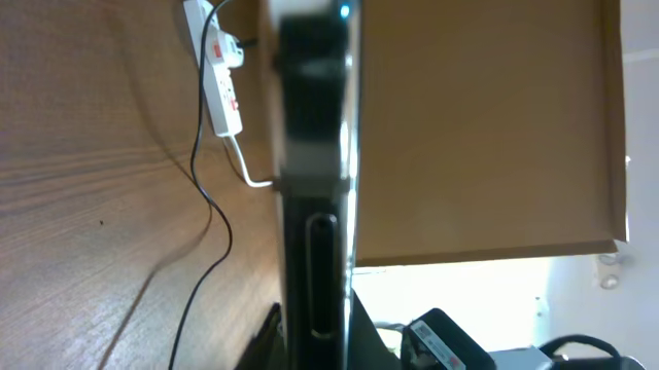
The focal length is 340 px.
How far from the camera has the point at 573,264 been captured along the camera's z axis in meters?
2.288

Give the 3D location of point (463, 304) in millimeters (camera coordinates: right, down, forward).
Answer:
(993, 884, 2471)

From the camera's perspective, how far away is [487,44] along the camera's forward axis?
773 millimetres

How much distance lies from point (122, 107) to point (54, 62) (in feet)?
0.236

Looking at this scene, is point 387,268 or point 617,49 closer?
point 617,49

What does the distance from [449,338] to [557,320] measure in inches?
111.45

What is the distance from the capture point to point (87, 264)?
28.2 centimetres

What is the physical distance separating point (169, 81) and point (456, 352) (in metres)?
0.440

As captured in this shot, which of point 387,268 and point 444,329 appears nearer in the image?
point 444,329

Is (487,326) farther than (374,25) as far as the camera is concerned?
Yes

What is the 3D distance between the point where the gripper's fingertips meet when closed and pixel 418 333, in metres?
0.109

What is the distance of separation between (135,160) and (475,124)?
0.740m

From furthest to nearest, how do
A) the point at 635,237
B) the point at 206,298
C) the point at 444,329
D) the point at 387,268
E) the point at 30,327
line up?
the point at 635,237, the point at 387,268, the point at 206,298, the point at 30,327, the point at 444,329

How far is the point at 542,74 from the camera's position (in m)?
0.768

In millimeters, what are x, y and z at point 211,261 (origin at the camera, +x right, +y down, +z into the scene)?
(-165, 106, 465)

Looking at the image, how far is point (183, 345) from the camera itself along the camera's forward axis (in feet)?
1.257

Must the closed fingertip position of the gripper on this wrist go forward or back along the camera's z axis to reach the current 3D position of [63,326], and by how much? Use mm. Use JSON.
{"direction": "forward", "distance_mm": 159}

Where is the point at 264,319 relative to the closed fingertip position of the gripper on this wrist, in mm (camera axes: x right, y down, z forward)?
(-118, 206, 503)

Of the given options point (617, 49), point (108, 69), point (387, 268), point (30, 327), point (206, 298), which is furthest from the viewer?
point (387, 268)

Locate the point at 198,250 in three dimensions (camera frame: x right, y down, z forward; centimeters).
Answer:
(-17.4, 8.5, 43.9)

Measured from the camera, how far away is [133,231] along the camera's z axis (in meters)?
0.336

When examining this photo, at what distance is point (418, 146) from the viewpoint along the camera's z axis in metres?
0.852

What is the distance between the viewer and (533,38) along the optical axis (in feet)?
2.477

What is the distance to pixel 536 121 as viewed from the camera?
79.1cm

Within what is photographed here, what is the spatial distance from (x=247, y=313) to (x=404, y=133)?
22.20 inches

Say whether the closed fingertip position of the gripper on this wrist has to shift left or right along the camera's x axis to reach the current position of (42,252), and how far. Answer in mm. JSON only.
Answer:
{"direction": "left", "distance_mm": 215}

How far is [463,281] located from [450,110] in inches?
77.47
